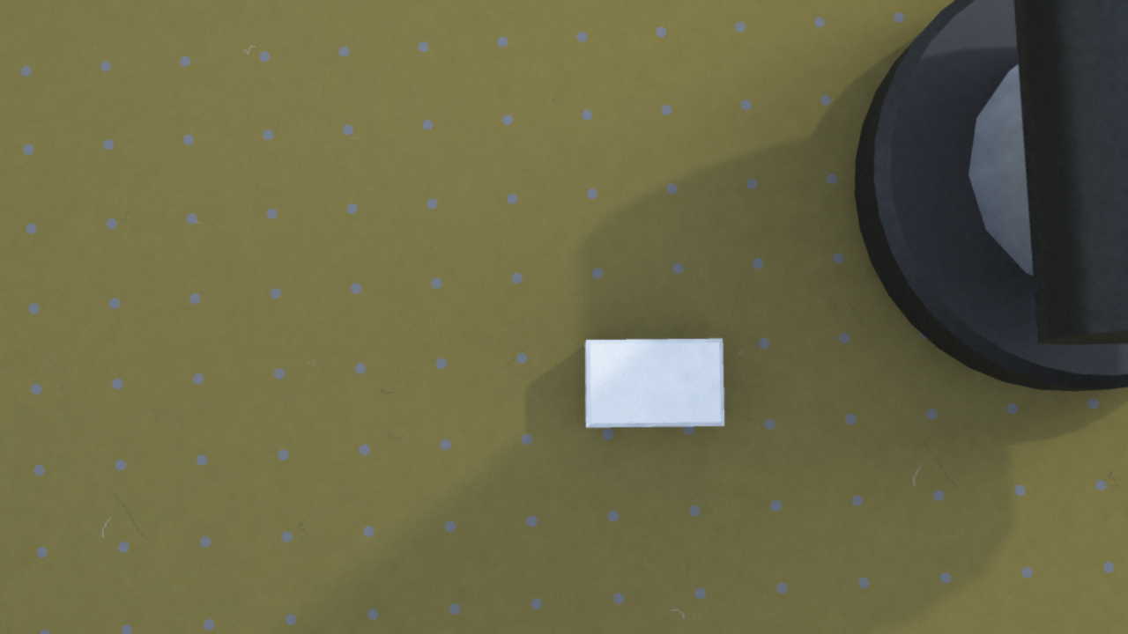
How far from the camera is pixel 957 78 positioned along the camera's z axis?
1.318ft

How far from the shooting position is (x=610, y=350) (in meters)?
0.403

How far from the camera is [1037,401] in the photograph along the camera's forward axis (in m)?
0.429

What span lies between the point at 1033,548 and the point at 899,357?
73 millimetres

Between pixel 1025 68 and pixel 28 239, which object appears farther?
pixel 28 239

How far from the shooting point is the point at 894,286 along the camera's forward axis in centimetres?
41.6

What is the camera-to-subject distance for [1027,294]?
0.397 meters

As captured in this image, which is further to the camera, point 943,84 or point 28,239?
point 28,239

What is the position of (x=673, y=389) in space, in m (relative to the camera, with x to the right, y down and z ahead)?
(0.033, 0.022, 0.403)

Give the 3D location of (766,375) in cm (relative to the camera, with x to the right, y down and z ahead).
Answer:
(6.5, 1.9, 43.0)

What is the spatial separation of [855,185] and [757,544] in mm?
119

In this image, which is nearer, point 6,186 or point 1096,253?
point 1096,253

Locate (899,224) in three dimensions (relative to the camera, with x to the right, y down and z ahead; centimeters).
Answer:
(10.0, -2.7, 39.8)

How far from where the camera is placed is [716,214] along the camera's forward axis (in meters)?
0.434

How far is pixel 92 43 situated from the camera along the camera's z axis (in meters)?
0.438

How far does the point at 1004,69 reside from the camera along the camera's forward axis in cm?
40.2

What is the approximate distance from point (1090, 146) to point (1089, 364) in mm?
124

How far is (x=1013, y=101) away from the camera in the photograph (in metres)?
0.366

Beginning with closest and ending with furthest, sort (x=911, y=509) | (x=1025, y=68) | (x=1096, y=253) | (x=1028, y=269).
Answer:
(x=1096, y=253)
(x=1025, y=68)
(x=1028, y=269)
(x=911, y=509)

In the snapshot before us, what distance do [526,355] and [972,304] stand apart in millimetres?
138

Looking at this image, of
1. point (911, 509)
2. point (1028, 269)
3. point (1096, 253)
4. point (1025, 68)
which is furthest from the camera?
point (911, 509)

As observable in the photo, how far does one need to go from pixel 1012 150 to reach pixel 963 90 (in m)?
0.047

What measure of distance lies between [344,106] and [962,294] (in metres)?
0.203
